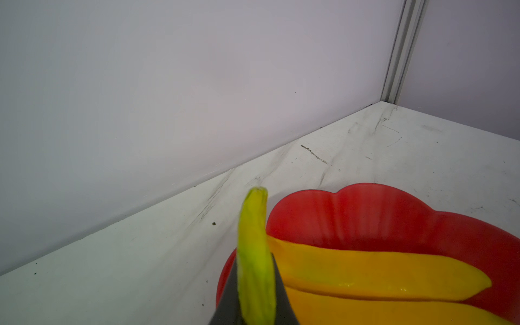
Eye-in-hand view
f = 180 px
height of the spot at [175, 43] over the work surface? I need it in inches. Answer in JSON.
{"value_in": 7.7}
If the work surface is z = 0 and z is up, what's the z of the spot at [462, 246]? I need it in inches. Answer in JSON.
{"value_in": 1.5}
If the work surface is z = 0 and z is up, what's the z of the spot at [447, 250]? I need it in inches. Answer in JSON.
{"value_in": 1.3}
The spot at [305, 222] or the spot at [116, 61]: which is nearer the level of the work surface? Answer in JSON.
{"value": "spot at [305, 222]"}
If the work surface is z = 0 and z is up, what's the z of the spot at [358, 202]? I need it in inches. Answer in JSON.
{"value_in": 1.6}
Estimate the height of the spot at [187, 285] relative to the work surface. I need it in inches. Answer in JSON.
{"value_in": 0.0}
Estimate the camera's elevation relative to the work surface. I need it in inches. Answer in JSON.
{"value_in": 8.4}
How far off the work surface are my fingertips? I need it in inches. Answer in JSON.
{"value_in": 4.6}
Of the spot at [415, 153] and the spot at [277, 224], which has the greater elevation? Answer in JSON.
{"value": "spot at [277, 224]"}
